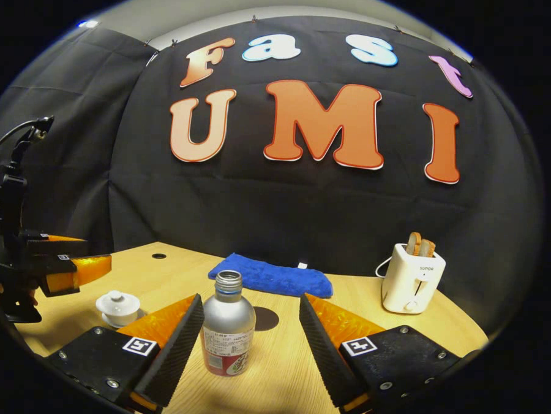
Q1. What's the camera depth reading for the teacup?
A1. It's 8.7in away.

